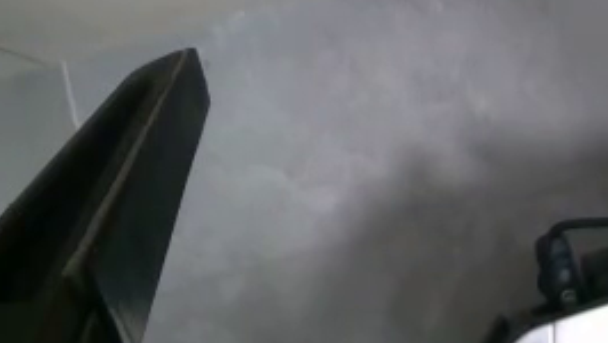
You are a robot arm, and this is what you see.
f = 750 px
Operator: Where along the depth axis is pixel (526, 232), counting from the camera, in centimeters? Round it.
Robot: Maybe 71 cm.
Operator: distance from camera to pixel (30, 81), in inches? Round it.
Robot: About 28 in from the camera.
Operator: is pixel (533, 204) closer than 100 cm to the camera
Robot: yes
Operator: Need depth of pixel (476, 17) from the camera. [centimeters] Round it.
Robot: 72 cm or so.
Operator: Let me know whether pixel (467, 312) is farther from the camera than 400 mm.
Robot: yes
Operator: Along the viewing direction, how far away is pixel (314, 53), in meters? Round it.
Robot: Close to 0.75 m.
